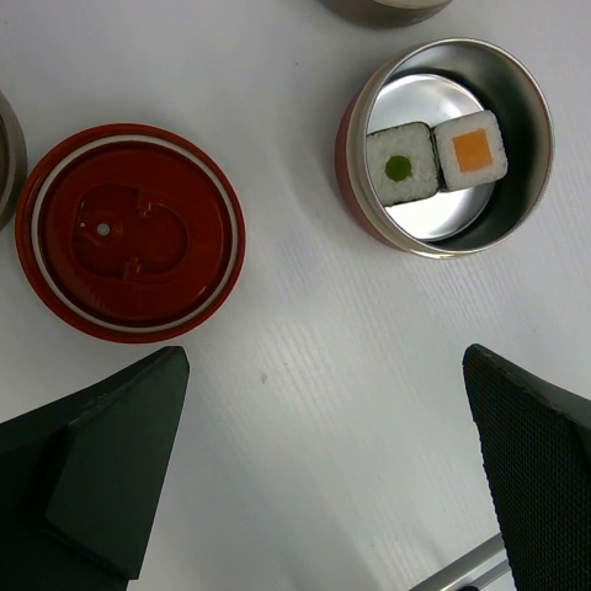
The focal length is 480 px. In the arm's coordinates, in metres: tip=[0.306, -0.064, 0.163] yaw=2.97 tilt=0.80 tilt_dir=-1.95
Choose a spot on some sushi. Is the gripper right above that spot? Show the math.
Sushi: pixel (400, 153)
Where the gripper would land: (273, 305)
Gap right in the image ≈ 0.066 m
Gap up in the image ≈ 0.086 m
Image right, in the arm's axes = (cos(yaw), sin(yaw)) = (cos(2.97), sin(2.97)) = (-0.985, 0.171)
Image up, in the arm's axes = (-sin(yaw), cos(yaw)) = (-0.171, -0.985)
Move = gap right × image right + gap up × image up = 0.066 × (-0.985, 0.171) + 0.086 × (-0.171, -0.985) = (-0.080, -0.073) m
New position = tip + move = (0.306, -0.064) + (-0.080, -0.073) = (0.226, -0.137) m
Length of the move = √((-0.080)² + (-0.073)²) = 0.108 m
Lined up (within 0.02 m)? 0.108 ≥ 0.02, so no
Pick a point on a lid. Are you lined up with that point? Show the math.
Lid: pixel (132, 228)
Where the gripper would land: (273, 305)
Gap right in the image ≈ -0.078 m
Gap up in the image ≈ 0.046 m
Image right, in the arm's axes = (cos(yaw), sin(yaw)) = (cos(2.97), sin(2.97)) = (-0.985, 0.171)
Image up, in the arm's axes = (-sin(yaw), cos(yaw)) = (-0.171, -0.985)
Move = gap right × image right + gap up × image up = -0.078 × (-0.985, 0.171) + 0.046 × (-0.171, -0.985) = (0.069, -0.059) m
New position = tip + move = (0.306, -0.064) + (0.069, -0.059) = (0.375, -0.123) m
Length of the move = √(0.069² + (-0.059)²) = 0.091 m
Lined up (within 0.02 m)? 0.091 ≥ 0.02, so no
